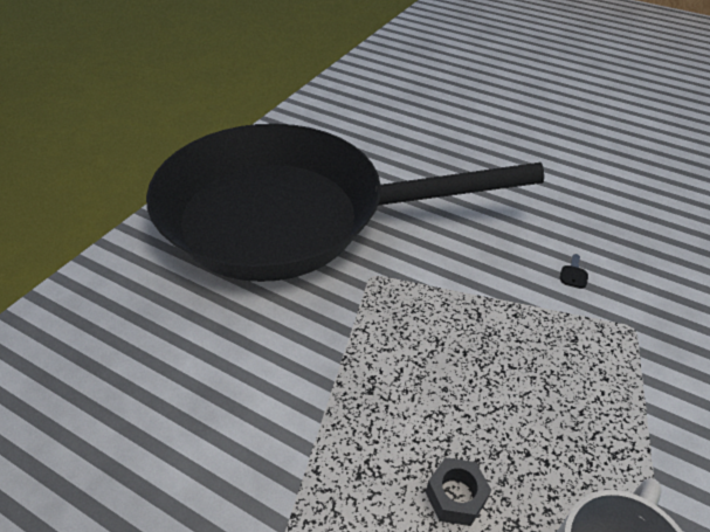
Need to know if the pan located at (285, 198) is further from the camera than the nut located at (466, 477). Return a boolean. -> True
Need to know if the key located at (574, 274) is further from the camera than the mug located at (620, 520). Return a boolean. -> True
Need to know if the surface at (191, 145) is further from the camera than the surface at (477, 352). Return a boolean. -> True
